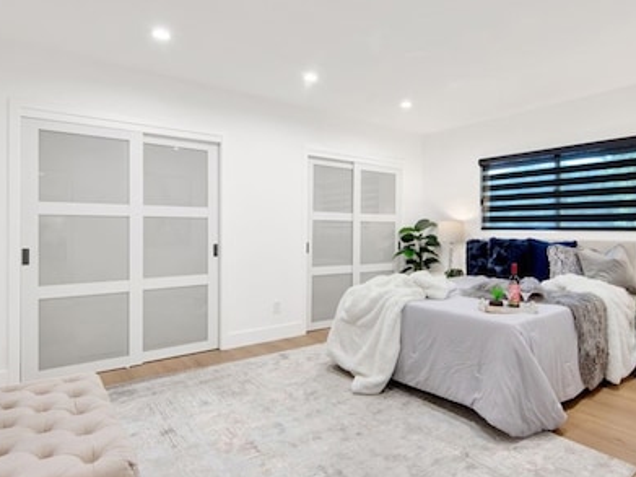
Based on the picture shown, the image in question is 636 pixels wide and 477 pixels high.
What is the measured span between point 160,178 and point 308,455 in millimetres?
2804

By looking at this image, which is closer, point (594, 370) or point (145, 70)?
point (594, 370)

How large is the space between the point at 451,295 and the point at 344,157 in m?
2.40

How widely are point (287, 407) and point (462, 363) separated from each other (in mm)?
1207

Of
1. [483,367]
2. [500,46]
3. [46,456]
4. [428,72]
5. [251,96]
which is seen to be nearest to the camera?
[46,456]

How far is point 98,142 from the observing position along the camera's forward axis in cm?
375

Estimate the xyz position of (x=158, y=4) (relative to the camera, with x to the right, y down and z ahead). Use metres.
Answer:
(-0.96, -1.44, 2.74)

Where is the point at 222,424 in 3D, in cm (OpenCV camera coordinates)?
(-57, 115, 268)

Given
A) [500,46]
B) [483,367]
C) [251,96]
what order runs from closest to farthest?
[483,367], [500,46], [251,96]

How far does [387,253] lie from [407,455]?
3.57 m

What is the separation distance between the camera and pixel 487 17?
8.49 ft

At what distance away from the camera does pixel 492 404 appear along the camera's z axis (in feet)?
7.68

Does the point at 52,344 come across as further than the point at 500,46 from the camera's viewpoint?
Yes

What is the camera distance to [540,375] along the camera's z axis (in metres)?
2.30

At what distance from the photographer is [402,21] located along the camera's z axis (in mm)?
2733

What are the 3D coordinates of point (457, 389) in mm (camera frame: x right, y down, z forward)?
(916, 980, 2630)

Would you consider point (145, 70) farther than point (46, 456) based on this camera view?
Yes

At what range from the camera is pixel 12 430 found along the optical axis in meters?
1.73

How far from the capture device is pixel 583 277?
335cm

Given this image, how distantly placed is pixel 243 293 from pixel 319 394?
165cm

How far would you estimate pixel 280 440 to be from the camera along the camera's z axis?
95.9 inches

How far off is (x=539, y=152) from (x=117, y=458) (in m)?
4.54

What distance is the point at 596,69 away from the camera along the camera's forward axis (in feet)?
10.7
